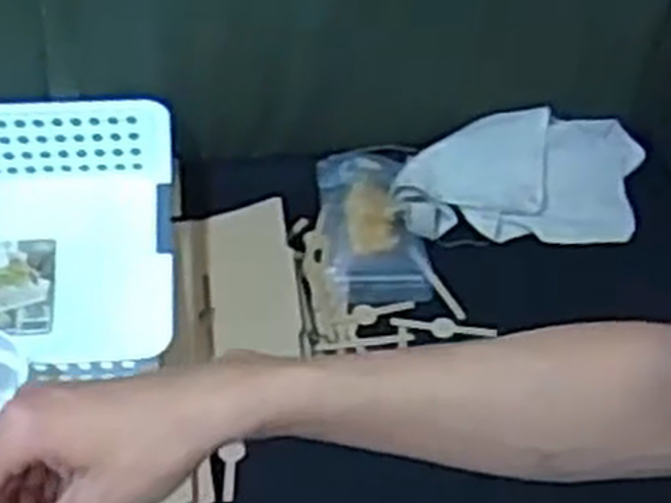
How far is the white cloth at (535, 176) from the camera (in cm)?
97.0
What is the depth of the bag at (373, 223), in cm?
94.6
